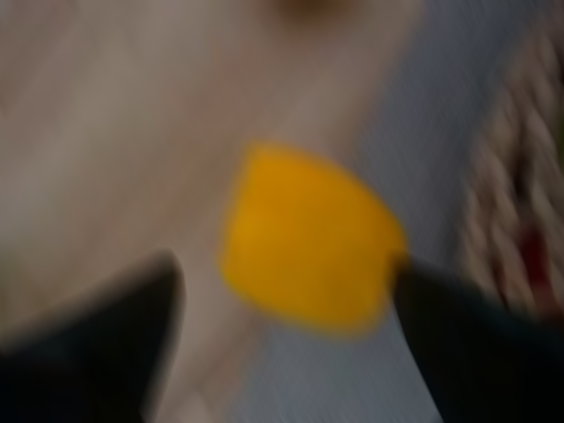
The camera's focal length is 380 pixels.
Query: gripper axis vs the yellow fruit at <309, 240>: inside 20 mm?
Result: Yes.
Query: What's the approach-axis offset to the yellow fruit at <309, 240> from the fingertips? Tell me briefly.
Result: Close to 13 mm.
